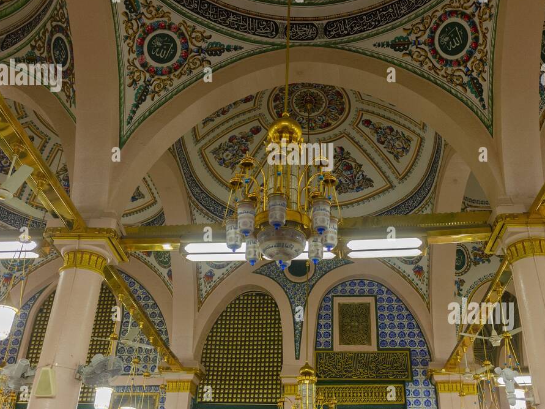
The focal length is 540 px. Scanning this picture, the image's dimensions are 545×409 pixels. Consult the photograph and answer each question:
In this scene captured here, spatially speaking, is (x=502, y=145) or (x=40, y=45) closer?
(x=502, y=145)

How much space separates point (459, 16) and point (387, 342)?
20.6 ft

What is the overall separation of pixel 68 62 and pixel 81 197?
1704 mm

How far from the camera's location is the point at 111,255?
5.85 metres

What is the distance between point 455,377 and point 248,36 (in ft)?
22.5

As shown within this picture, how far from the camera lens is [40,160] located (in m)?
5.17

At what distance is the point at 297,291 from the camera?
1048cm

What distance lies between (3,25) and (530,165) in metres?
6.38

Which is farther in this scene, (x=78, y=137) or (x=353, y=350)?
(x=353, y=350)

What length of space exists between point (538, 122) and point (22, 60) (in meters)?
6.04

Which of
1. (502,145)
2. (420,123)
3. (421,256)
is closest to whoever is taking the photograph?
(502,145)

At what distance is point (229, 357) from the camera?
10353 mm

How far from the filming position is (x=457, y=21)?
6025mm

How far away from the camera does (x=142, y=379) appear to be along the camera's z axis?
1041 cm

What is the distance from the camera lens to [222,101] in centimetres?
668

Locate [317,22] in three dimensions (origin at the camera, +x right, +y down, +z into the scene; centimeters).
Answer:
(57, -232, 681)

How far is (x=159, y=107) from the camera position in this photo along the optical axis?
643 cm

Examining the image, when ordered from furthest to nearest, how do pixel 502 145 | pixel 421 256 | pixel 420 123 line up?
pixel 421 256 > pixel 420 123 > pixel 502 145

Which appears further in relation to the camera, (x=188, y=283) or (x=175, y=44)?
(x=188, y=283)

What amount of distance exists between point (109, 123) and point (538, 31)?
4643 mm

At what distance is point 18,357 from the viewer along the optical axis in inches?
415

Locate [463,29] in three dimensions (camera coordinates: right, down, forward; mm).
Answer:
(2178, -1998, 5987)

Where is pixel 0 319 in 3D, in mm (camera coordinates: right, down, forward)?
(-2768, 1167, 5724)
